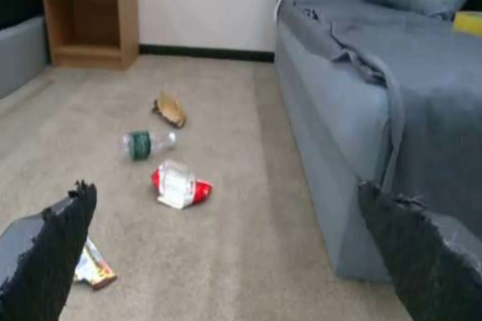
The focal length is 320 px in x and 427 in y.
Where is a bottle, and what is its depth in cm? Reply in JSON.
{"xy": [141, 145], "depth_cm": 97.3}
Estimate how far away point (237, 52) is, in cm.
195.1
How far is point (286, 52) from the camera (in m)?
1.246
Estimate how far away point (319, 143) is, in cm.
77.1
